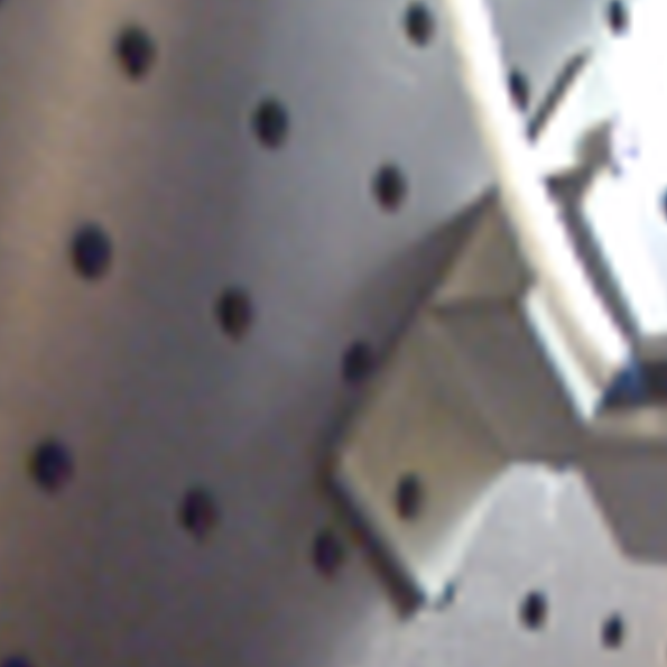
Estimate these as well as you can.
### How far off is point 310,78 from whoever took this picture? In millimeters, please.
164 mm or so.

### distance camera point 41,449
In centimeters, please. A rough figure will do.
Depth: 15 cm.

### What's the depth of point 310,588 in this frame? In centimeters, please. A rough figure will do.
It's roughly 16 cm from the lens.

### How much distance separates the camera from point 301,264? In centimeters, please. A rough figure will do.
I'd estimate 16 cm.

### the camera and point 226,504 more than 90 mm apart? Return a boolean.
true

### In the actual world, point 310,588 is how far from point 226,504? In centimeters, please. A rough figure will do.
About 2 cm apart.

